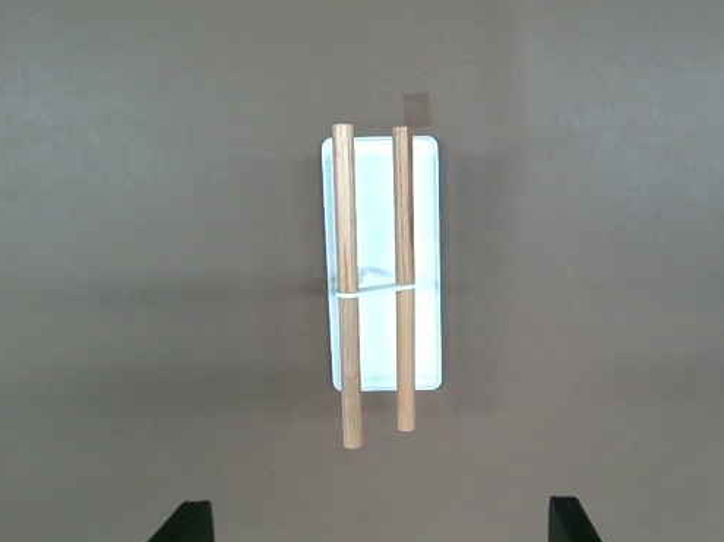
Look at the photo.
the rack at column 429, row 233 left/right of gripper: Right
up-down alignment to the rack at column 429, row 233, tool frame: Up by 9 centimeters
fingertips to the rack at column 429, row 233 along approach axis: 37 centimeters
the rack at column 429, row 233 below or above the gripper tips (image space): Above
